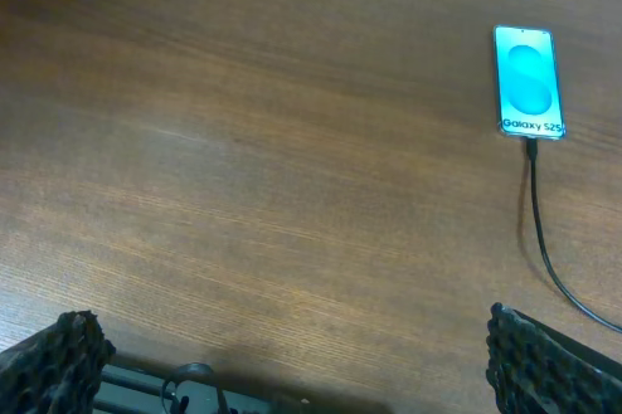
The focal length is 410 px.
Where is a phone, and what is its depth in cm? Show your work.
Position in the image: (530, 106)
Edge pixels: (499, 84), (558, 80)
Span in pixels = √((558 - 499)² + (84 - 80)²) = 59 px
Real span ≈ 7.0 cm
Distance from the camera = focal length · real span / span in pixels = 410 · 7.0 / 59 = 48.6 cm
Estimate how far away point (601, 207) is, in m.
0.425
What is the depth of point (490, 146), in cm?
44.3
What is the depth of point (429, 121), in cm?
45.0
